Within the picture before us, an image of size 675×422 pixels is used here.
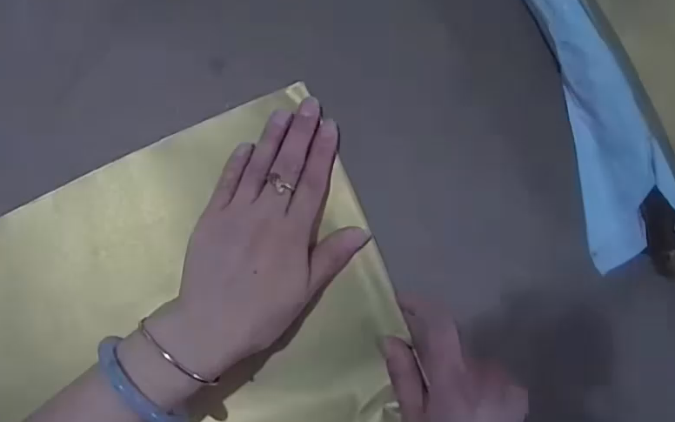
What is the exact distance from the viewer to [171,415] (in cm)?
26.9

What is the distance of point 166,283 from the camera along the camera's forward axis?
31.4 cm

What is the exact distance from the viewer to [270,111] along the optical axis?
0.345m

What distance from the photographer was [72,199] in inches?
12.85

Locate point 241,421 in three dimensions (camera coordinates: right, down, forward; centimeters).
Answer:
(-5.8, 13.4, 31.8)

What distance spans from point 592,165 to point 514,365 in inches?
5.90

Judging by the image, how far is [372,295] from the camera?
33.6 centimetres

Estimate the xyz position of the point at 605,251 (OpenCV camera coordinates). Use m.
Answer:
(0.197, 0.022, 0.352)

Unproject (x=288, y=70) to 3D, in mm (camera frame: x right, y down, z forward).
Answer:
(-30, -95, 352)

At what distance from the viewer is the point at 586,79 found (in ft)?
1.111

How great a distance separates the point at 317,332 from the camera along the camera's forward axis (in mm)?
334

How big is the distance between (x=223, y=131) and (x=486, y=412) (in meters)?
0.238

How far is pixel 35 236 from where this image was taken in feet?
1.044

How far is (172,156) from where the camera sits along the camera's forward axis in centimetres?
33.7
